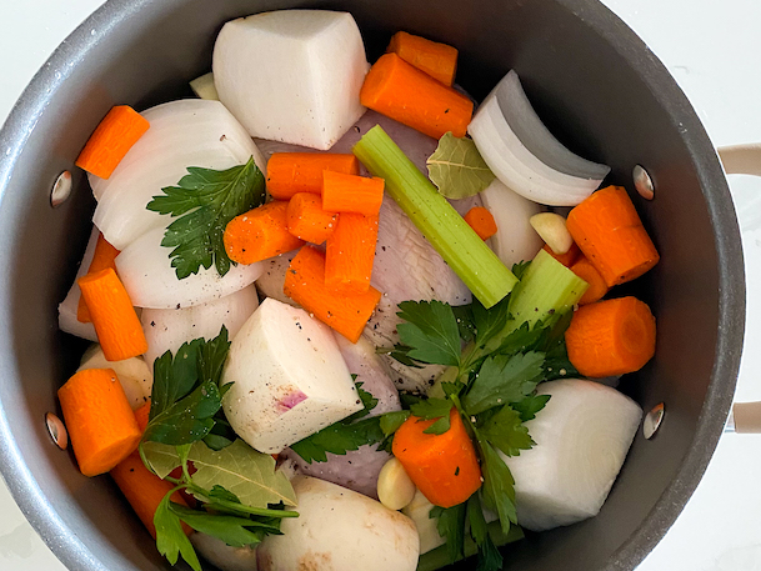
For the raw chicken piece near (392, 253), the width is 9 cm.
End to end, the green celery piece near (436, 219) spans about 7 cm.
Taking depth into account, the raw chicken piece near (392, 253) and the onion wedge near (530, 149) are 5 cm apart.
